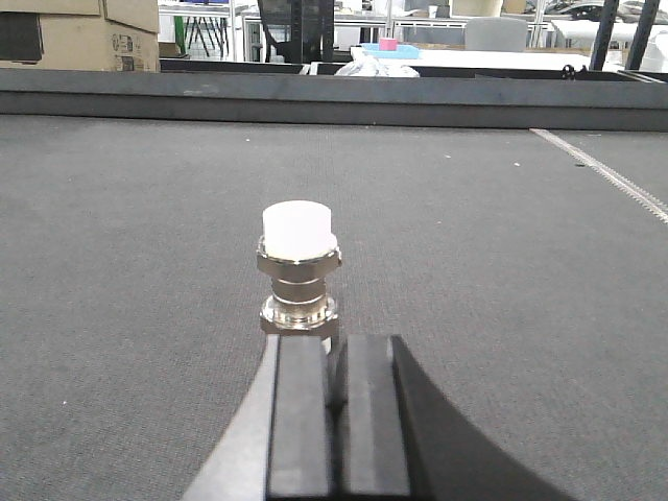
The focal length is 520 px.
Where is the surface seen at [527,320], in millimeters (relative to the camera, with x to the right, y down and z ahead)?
(141, 64, 376)

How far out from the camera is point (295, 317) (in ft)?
1.007

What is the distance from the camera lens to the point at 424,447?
75 mm

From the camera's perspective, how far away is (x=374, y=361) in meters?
0.099

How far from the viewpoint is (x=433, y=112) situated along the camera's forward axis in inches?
36.49

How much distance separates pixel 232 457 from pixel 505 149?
0.785 meters

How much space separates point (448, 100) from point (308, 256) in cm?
71.1

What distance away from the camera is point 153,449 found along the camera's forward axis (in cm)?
26.1

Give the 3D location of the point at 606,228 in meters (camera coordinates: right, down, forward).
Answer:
(0.285, -0.006, 0.542)

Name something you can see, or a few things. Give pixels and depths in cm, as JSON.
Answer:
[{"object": "white-topped valve", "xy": [297, 275], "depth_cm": 28.8}]

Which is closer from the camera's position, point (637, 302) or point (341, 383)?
point (341, 383)

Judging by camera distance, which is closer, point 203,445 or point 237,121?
point 203,445

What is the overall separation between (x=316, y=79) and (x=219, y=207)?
420 millimetres

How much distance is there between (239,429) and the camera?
3.29 inches

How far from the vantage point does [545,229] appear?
53.1 cm

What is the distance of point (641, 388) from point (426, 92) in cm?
68.4

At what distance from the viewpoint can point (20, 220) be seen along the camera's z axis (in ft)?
1.742

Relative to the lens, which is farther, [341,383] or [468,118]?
[468,118]
